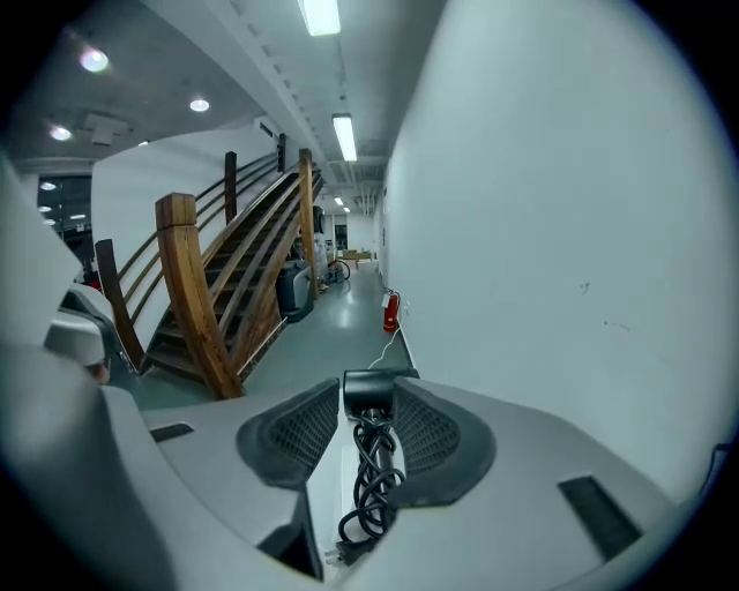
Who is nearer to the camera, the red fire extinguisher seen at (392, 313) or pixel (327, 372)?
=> pixel (327, 372)
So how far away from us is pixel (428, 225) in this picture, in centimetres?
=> 92
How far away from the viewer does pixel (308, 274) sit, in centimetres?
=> 219
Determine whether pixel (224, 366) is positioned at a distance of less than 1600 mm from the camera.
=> Yes
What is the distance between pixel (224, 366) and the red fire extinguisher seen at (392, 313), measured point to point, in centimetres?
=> 149
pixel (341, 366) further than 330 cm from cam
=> No
